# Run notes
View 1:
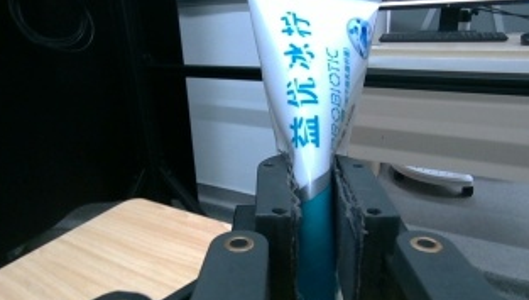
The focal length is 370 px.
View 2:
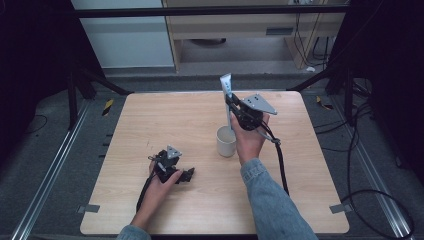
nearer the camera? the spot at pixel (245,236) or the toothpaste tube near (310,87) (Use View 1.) The spot at pixel (245,236)
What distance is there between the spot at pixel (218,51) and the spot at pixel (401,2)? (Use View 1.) 0.78m
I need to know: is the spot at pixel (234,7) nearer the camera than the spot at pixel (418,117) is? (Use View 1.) No
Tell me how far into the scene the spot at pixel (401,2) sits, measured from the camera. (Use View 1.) 1.50m
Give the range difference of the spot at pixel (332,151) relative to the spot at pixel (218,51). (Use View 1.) -1.45m
